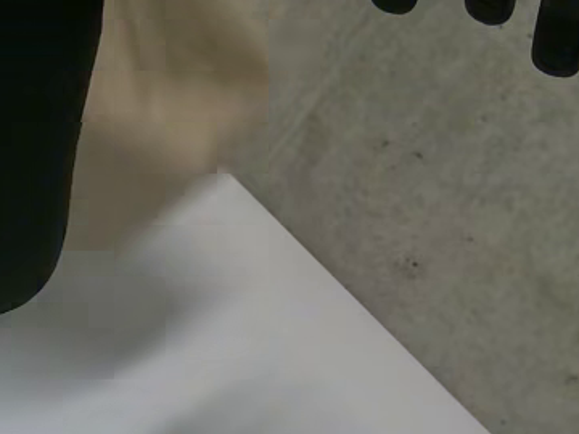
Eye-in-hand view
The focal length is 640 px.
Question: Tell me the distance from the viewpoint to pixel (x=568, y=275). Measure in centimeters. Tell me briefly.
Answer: I'd say 61 centimetres.

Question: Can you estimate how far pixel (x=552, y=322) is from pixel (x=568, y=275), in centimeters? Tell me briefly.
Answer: They're about 5 centimetres apart.

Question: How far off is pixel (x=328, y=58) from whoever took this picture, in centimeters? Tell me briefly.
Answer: I'd say 71 centimetres.

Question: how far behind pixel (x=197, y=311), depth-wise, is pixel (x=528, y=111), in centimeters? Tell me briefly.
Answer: Close to 9 centimetres.

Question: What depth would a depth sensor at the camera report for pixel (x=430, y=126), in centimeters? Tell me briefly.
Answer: I'd estimate 66 centimetres.

